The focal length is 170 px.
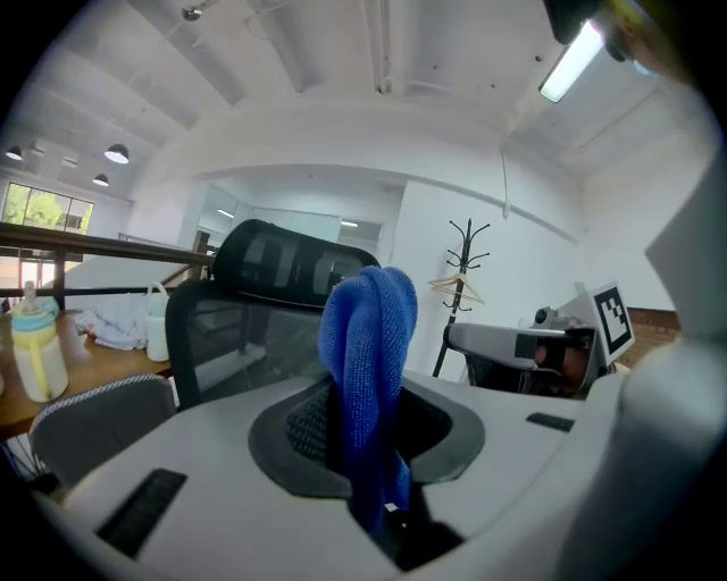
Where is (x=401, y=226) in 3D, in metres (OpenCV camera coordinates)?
(0.358, -0.559, 1.494)

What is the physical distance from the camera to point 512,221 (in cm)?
135.4

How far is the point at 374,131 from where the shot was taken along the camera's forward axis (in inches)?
57.50

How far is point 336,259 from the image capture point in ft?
1.311

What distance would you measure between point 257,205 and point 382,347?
4821mm

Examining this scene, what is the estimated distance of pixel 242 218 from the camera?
3.496 metres

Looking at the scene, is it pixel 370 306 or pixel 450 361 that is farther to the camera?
pixel 450 361

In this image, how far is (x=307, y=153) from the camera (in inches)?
61.04

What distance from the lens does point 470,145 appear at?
1335 millimetres

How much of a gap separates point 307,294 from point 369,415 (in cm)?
31.5

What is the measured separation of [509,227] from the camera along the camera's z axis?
1.360 metres

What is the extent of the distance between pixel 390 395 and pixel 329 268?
13.43 inches

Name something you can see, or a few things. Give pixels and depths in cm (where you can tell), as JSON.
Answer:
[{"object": "chair", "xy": [245, 342]}, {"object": "cloth", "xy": [366, 362], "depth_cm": 7.4}]

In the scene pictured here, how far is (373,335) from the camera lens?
77 millimetres

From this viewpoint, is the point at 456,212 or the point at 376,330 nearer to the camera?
the point at 376,330

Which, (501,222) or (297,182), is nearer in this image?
(501,222)

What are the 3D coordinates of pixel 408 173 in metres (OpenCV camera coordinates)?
(0.437, -1.090, 1.424)

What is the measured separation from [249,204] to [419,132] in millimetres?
4051
